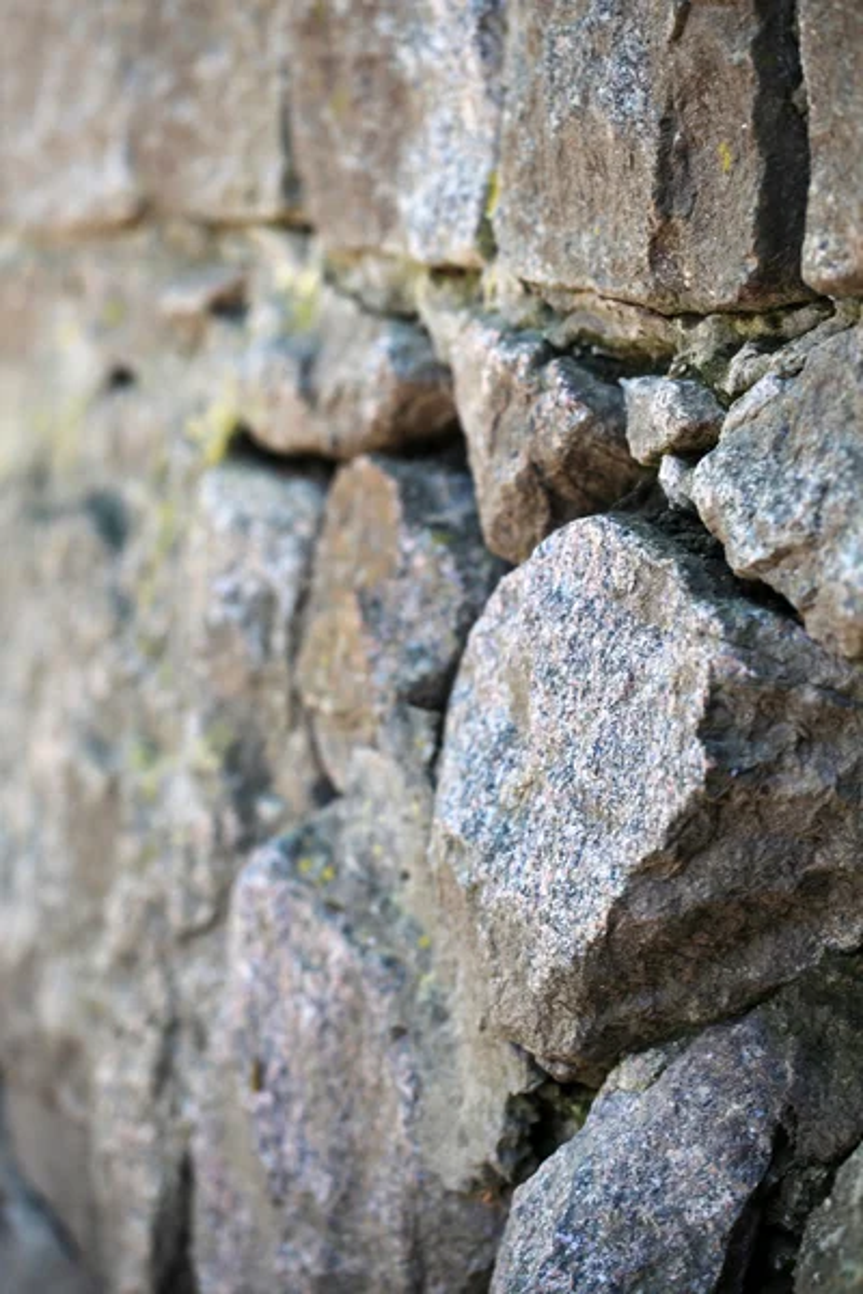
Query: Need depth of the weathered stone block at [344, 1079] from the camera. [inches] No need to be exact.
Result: About 52 in from the camera.
